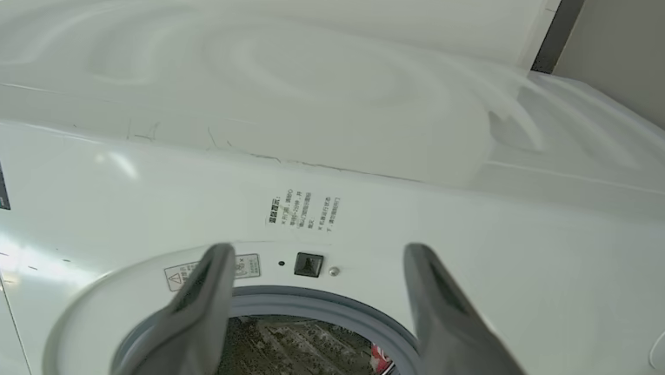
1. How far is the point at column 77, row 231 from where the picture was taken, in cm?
30.1
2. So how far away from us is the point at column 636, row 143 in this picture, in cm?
50.9
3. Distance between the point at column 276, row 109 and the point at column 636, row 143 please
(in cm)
42.2
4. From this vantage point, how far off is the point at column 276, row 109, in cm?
36.2
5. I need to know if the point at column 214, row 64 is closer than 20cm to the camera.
No
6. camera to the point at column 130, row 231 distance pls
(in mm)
304
